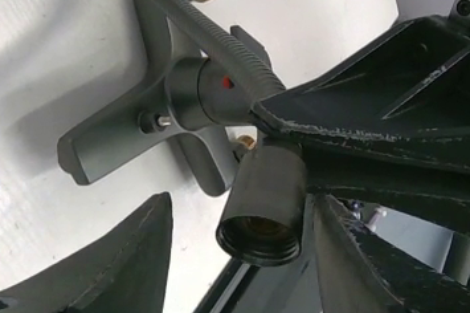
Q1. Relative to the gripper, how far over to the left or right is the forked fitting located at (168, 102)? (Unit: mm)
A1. left 52

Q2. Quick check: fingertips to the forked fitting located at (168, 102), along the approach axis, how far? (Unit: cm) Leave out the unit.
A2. 16.1

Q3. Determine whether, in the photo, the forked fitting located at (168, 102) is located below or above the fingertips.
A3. above

